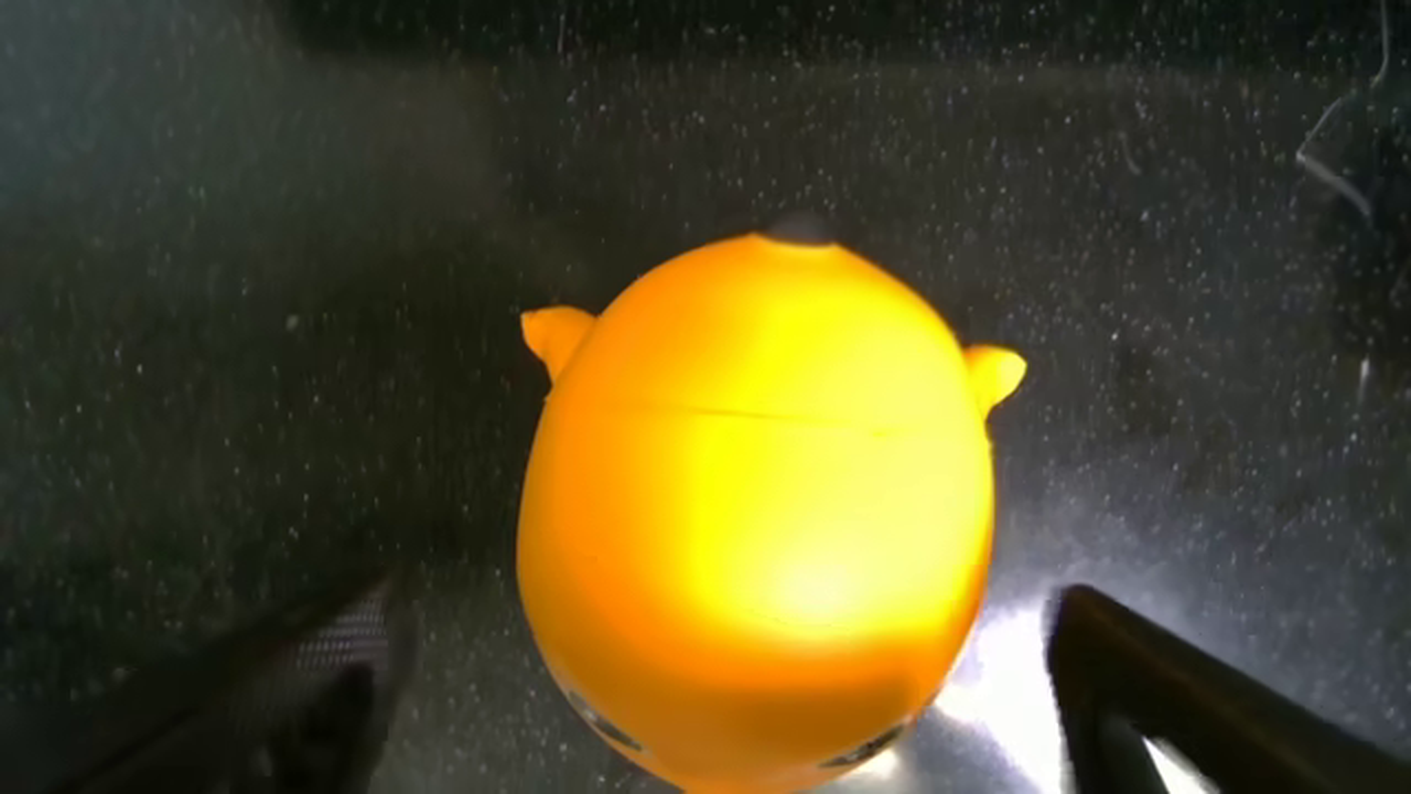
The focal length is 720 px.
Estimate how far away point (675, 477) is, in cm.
7.0
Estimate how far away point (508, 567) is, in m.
0.21
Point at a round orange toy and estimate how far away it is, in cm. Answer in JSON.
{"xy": [757, 510], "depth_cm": 6.8}
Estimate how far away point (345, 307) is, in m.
0.22
